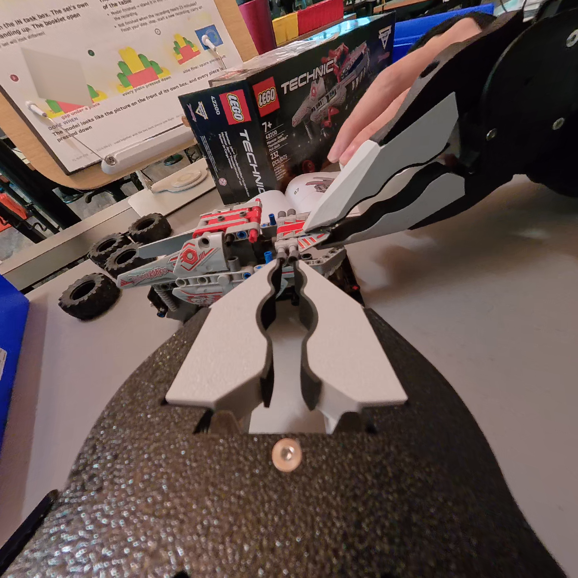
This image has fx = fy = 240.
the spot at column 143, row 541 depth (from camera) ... 40 millimeters
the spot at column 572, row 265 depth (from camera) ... 185 millimeters
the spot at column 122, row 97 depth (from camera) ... 309 millimeters
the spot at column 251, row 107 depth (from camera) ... 274 millimeters
